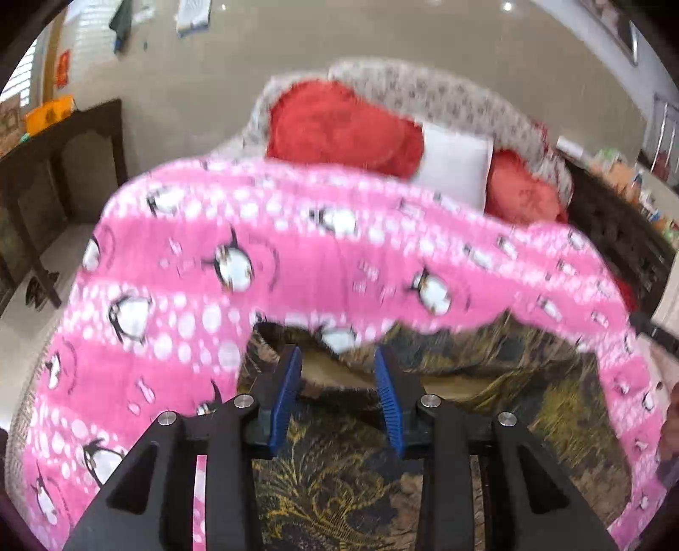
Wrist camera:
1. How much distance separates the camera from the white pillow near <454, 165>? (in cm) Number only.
65.0
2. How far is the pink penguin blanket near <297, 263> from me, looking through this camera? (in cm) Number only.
23.8
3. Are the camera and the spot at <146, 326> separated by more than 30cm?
no
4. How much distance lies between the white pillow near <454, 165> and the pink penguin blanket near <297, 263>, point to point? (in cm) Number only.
64.6
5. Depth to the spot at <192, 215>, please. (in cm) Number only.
20.8
